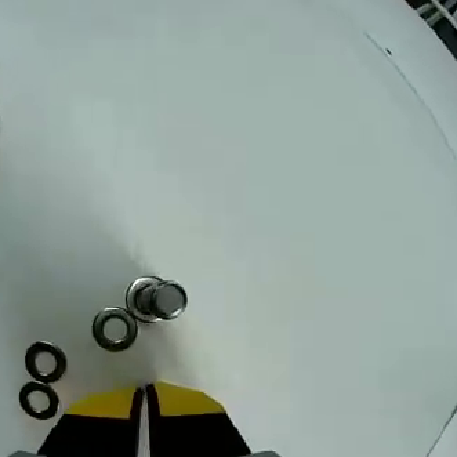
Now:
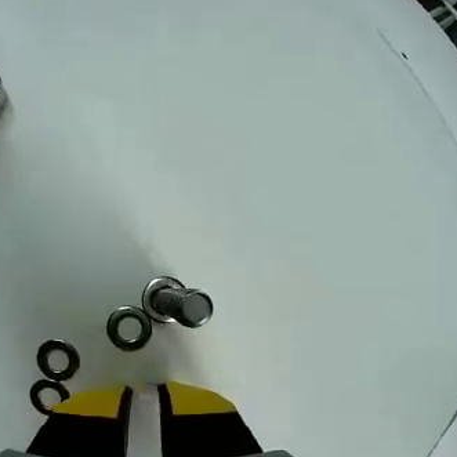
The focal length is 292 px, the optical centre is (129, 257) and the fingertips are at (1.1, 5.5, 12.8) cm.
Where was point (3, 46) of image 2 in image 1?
out of view
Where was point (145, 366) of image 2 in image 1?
[131, 367]
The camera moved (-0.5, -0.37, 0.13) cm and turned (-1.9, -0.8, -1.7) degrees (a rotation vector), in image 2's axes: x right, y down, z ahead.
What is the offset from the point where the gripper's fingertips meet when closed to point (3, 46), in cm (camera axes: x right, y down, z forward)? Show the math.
Match in image 1: out of view, so can't triangulate
Depth by eye ≈ 14.2 cm
Right of the camera ≈ -8.3 cm
Down from the camera ≈ -14.0 cm
From the fingertips = (right, down, depth) - fingertips = (-8.3, -14.0, 14.2) - (1.1, 5.5, 12.8) = (-9.4, -19.5, 1.4) cm
Between the fingers? no
